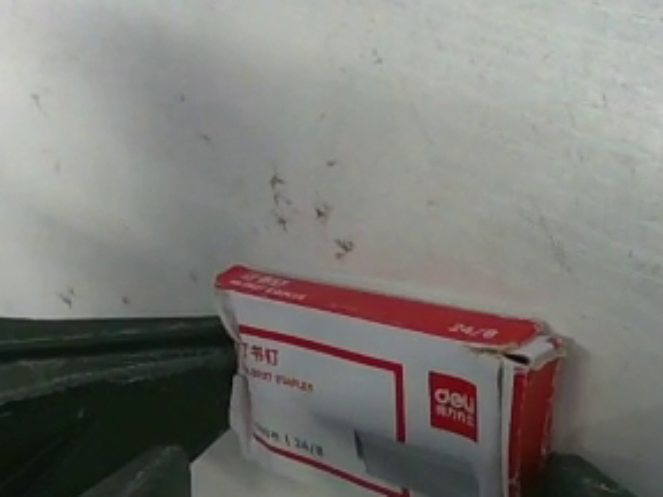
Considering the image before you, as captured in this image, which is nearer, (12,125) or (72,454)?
(72,454)

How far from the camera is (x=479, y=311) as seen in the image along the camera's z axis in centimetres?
14.8

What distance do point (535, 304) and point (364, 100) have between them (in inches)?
1.73

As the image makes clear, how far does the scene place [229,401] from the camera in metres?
0.181

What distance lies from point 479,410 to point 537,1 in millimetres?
60

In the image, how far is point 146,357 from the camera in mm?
171

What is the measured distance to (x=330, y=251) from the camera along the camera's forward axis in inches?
6.62

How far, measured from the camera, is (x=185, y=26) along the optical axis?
17.8cm

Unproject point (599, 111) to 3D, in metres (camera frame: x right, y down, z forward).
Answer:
(0.037, -0.019, 0.125)

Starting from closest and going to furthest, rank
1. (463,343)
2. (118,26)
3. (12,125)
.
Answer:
(463,343)
(118,26)
(12,125)

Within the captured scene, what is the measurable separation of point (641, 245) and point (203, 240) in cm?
9.7

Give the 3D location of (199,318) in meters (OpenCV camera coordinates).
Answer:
(-0.026, 0.014, 0.183)

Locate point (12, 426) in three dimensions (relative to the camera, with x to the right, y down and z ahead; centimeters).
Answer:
(-5.4, 3.1, 15.5)

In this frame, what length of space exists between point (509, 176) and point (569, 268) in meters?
0.017

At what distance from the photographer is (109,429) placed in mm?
167

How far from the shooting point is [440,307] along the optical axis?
0.152 metres

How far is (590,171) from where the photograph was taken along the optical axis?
0.421 feet

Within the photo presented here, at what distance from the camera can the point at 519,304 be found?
0.142 meters

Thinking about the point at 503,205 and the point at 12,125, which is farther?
the point at 12,125

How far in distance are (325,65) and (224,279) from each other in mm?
47

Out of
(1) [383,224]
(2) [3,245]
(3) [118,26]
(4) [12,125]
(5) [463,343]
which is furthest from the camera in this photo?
(2) [3,245]

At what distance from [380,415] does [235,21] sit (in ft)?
0.246

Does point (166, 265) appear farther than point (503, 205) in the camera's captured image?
Yes
